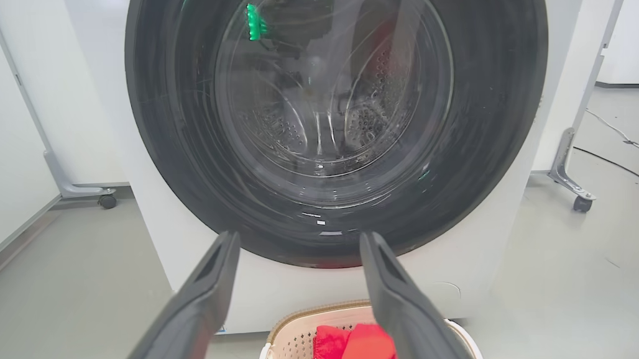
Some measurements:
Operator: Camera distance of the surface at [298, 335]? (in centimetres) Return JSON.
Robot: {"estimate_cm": 47.6}
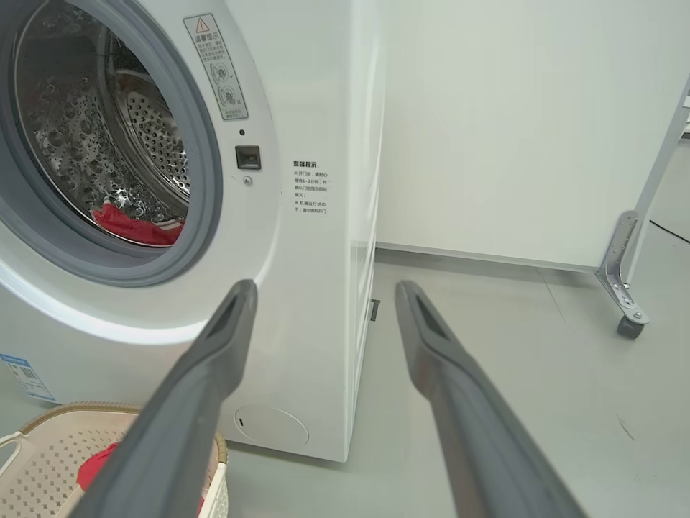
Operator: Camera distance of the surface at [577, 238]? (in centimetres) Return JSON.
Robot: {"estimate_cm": 88.8}
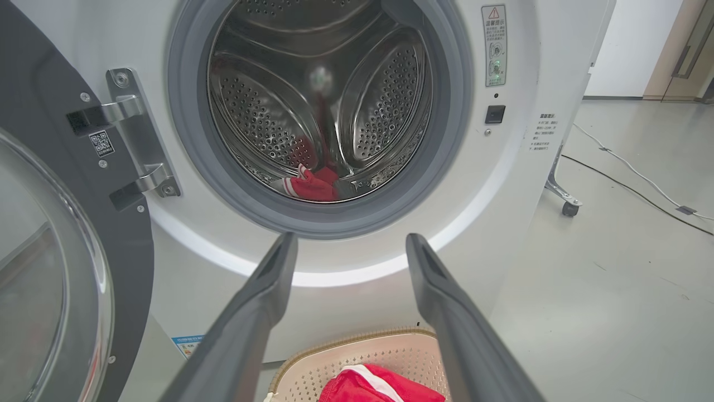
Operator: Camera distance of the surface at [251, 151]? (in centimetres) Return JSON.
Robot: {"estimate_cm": 34.4}
